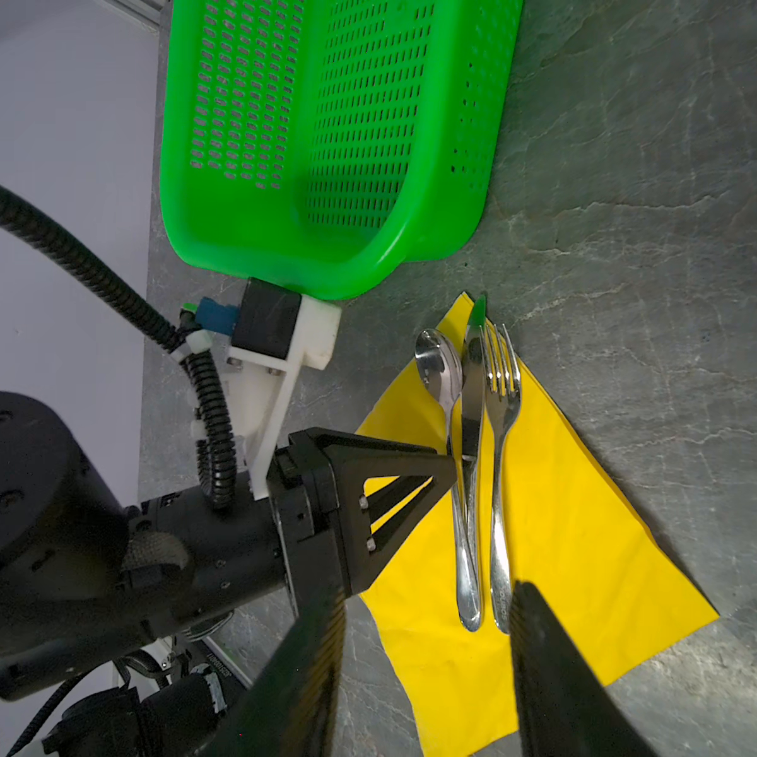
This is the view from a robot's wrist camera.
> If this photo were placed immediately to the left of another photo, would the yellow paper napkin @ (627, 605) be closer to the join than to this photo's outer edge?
Yes
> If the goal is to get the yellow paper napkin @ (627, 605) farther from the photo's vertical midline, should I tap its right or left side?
Left
